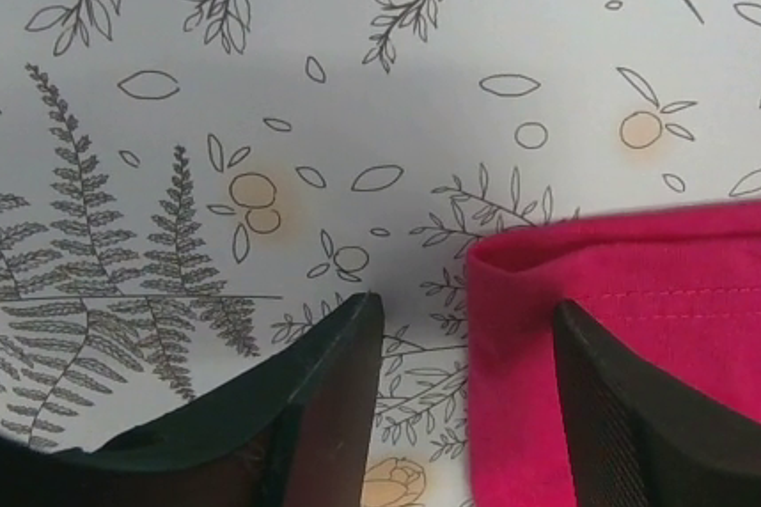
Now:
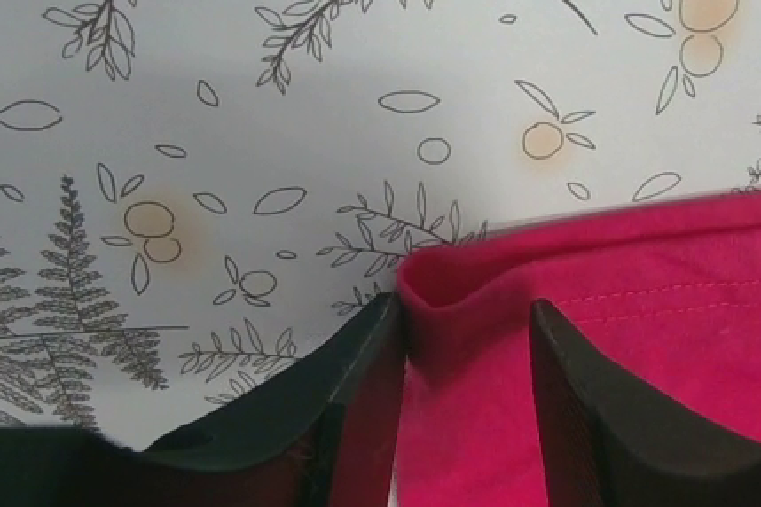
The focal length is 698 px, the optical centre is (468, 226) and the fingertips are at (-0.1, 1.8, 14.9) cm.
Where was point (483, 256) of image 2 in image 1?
[565, 244]
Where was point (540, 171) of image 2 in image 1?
[636, 160]
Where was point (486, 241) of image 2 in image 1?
[573, 230]
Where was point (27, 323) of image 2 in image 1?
[135, 284]
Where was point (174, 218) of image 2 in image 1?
[276, 190]
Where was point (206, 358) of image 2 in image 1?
[297, 330]
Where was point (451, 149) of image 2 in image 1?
[548, 135]
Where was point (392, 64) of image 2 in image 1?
[495, 47]
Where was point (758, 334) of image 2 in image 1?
out of view
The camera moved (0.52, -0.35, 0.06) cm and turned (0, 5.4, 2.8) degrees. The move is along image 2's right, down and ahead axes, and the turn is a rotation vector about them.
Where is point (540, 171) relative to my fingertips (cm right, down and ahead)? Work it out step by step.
Same point in image 1: (636, 160)
Lens distortion: small
Without the rotation = (636, 160) rotated by (0, -5.4, -2.8) degrees = (564, 155)
Parallax in x = 564 - 540 = 24 px
Pixels from centre = 564 - 468 = 96 px
Depth = (focal length * move right - pixels from centre * move ahead) / parallax = (698 * 0.52 - 96 * 0.06) / 24 = (362.96 - 5.76) / 24 = 357.2 / 24 = 14.9 cm
Right of the camera = (x - centre x) * depth / focal length = (540 - 468) * 14.9 / 698 = 1.5 cm
Down from the camera = (y - centre y) * depth / focal length = (171 - 226) * 14.9 / 698 = -1.2 cm
Offset = (right, down, depth) - fingertips = (1.5, -1.2, 14.9) - (-0.1, 1.8, 14.9) = (1.6, -3.0, 0.0) cm
Between the fingers? no
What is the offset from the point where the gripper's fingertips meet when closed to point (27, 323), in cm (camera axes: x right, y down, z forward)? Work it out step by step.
Same point in image 1: (135, 284)
Lens distortion: small
Without the rotation = (135, 284) rotated by (0, -5.4, -2.8) degrees = (54, 306)
Parallax in x = 54 - 27 = 27 px
Pixels from centre = 54 - 468 = -414 px
Depth = (focal length * move right - pixels from centre * move ahead) / parallax = (698 * 0.52 - (-414) * 0.06) / 27 = (362.96 - (-24.84)) / 27 = 387.8 / 27 = 14.4 cm
Right of the camera = (x - centre x) * depth / focal length = (27 - 468) * 14.4 / 698 = -9.1 cm
Down from the camera = (y - centre y) * depth / focal length = (323 - 226) * 14.4 / 698 = 2.0 cm
Offset = (right, down, depth) - fingertips = (-9.1, 2.0, 14.4) - (-0.1, 1.8, 14.9) = (-9.0, 0.2, -0.5) cm
Between the fingers? no
